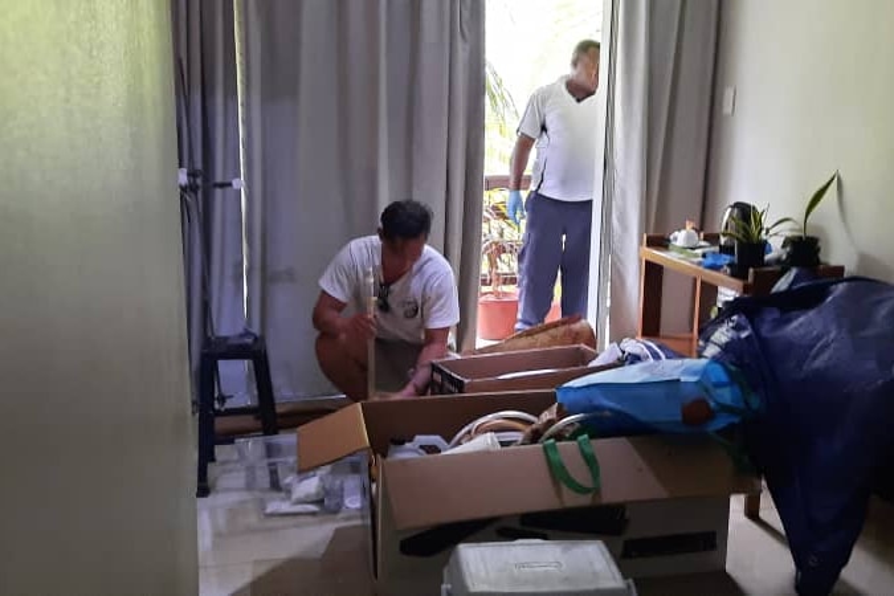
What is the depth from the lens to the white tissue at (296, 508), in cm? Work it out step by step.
Edges: (264, 508), (320, 506)
Physical size across the line of sight: about 16.8 cm
Apparent size = sqrt((320 - 264)^2 + (508 - 506)^2) = 56 px
Focal length: about 830 px
Distance from the camera = focal length * physical size / apparent size = 830 * 16.8 / 56 = 249.0 cm
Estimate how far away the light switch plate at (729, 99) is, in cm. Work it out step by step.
Edges: (730, 86), (727, 115)
Physical size across the line of sight: about 12.3 cm
Apparent size = sqrt((730 - 727)^2 + (115 - 86)^2) = 29 px
Distance from the camera = focal length * physical size / apparent size = 830 * 12.3 / 29 = 352.0 cm
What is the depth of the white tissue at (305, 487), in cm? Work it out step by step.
Edges: (290, 489), (323, 489)
Physical size across the line of sight: about 10.0 cm
Apparent size = 323 - 290 = 33 px
Distance from the camera = focal length * physical size / apparent size = 830 * 10.0 / 33 = 251.5 cm
